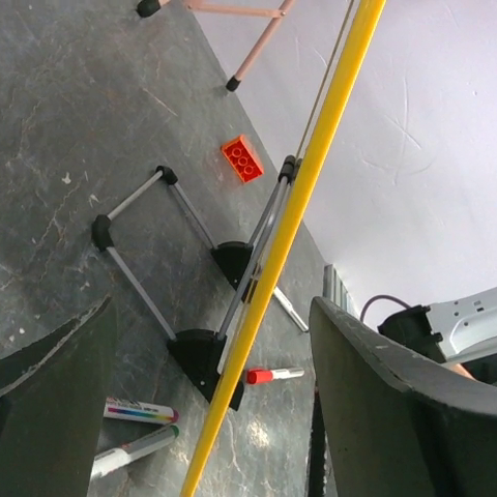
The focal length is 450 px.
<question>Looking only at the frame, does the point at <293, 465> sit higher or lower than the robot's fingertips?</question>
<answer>In the frame, the point at <293, 465> appears lower than the robot's fingertips.</answer>
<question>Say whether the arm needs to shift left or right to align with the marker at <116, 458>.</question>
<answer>To line up with the marker at <116, 458>, the gripper must shift left.</answer>
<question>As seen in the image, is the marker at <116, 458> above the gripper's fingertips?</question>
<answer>No.</answer>
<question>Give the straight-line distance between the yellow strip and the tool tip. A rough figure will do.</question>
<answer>Measured from the fingertips, the yellow strip is 9 centimeters away.</answer>
